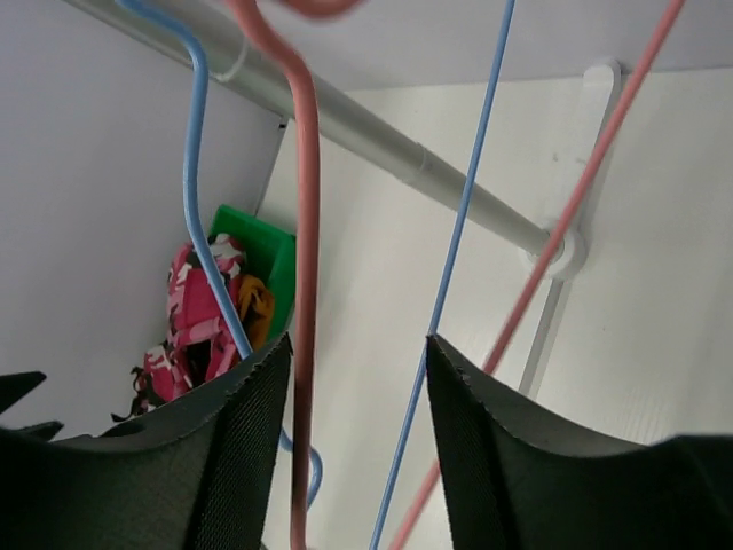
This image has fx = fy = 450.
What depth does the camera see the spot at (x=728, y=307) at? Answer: About 342 mm.
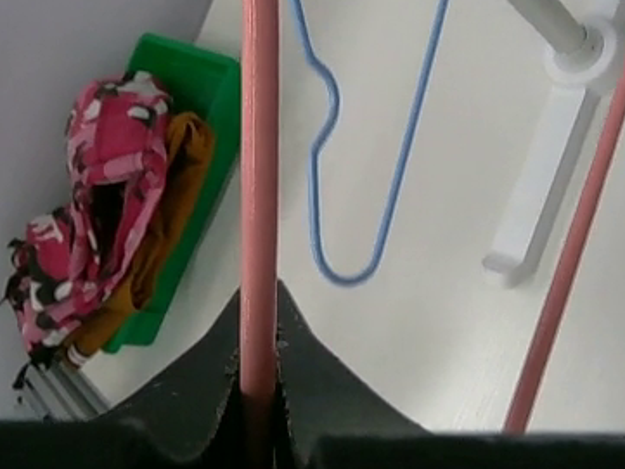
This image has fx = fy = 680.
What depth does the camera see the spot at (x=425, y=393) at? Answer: About 559 mm.
